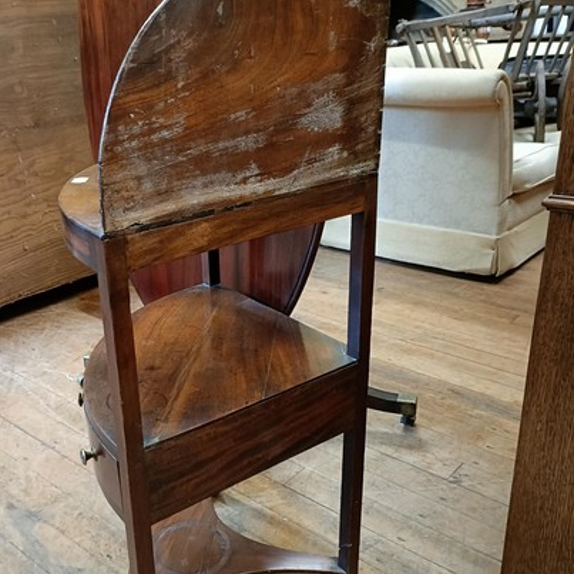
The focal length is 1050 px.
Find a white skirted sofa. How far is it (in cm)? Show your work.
Location: (456, 173)
Edge pixels: (439, 70), (473, 272)
Size in the image = √((473 − 439)² + (272 − 70)²) = 205 px
Physical size ≈ 66.4 cm
Depth = focal length × physical size / size in the image = 1050 × 66.4 / 205 = 340.1 cm
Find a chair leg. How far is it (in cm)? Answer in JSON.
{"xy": [351, 520], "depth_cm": 179.5}
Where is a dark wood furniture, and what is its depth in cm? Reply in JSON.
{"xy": [214, 184], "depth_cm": 142.7}
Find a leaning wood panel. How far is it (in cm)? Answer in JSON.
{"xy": [245, 93], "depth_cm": 141.0}
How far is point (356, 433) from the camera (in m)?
1.751
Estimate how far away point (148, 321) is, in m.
1.860
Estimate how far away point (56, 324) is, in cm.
318.3
